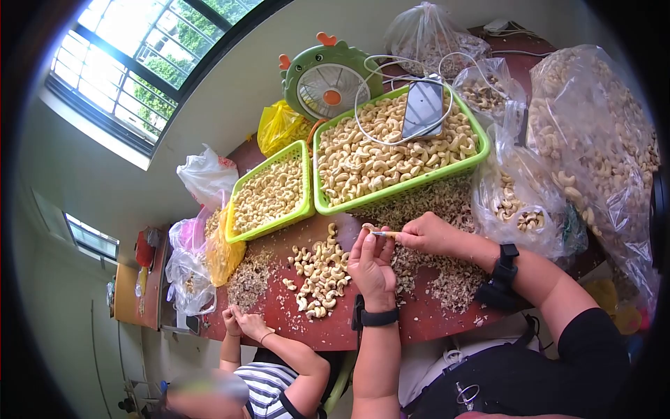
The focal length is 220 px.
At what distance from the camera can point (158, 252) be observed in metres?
1.446

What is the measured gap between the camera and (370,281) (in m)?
0.319

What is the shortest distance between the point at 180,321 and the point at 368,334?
5.930ft

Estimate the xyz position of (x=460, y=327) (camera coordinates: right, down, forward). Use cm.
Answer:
(20.3, 18.3, 29.0)

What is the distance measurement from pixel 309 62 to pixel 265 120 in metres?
0.338

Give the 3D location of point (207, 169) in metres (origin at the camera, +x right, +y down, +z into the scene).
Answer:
(-0.574, -0.217, 0.779)

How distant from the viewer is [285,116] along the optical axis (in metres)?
0.612

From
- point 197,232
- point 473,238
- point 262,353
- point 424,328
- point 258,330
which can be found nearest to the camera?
point 473,238

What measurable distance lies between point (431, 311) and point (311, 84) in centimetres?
62.2

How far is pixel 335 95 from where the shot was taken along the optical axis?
1.510ft

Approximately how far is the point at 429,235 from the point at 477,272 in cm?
12.1

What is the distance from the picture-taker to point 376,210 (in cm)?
45.4

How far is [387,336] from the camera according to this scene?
30.3cm

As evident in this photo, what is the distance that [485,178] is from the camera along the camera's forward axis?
30.2 cm

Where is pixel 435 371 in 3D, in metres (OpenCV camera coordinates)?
(0.190, 0.305, 0.319)

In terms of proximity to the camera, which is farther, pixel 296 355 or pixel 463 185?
pixel 296 355

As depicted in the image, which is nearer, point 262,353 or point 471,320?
point 471,320

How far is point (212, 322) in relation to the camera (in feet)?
2.093

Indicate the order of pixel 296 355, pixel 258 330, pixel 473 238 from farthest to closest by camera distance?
pixel 258 330
pixel 296 355
pixel 473 238

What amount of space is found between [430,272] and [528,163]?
0.277 metres

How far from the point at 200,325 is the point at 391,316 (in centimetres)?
79.0

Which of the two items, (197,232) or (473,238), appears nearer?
(473,238)

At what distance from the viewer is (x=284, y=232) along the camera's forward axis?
583 mm
